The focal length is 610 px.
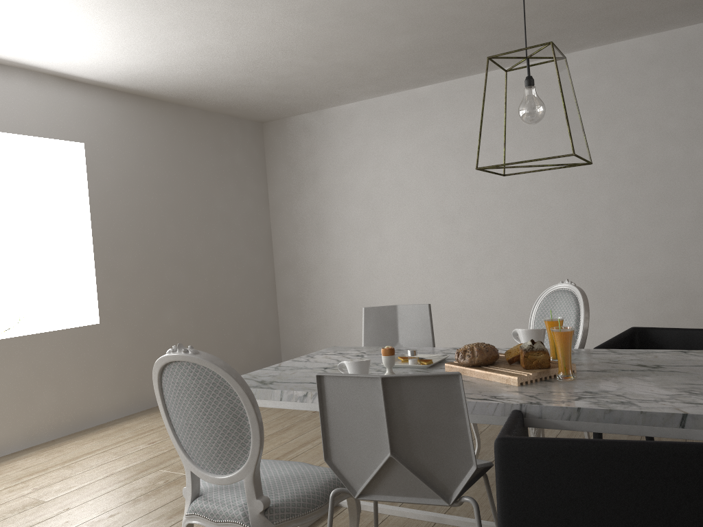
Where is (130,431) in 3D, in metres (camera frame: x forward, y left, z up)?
(3.94, 1.43, -1.09)

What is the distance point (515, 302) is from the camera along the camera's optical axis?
4.77 m

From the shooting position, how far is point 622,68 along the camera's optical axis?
4298 mm

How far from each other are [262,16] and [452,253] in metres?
2.48

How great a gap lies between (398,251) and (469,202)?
76 centimetres

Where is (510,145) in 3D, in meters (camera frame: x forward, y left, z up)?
(4.73, -1.23, 0.91)

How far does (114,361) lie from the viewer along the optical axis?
4.33 metres

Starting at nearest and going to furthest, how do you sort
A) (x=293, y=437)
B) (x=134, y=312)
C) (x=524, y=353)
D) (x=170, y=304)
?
(x=524, y=353) → (x=293, y=437) → (x=134, y=312) → (x=170, y=304)

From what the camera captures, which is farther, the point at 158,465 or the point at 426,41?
the point at 426,41

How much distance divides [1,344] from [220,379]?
2.75 m

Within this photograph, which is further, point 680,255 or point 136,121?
point 136,121

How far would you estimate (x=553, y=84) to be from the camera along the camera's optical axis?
4.54 meters

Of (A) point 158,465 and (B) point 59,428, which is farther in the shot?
(B) point 59,428

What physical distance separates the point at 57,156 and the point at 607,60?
4057mm

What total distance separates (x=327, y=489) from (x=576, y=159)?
11.6ft

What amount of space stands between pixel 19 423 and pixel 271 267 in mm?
2704

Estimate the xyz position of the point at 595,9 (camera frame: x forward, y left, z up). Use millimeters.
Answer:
(3641, -1459, 1521)

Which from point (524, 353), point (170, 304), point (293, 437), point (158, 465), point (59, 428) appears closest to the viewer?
point (524, 353)

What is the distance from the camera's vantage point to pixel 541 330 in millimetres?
2339

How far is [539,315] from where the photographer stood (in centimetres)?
290

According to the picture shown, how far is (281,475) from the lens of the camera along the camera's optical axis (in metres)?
1.81

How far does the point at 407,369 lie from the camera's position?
2274 mm

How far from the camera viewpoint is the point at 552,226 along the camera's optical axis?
460 cm
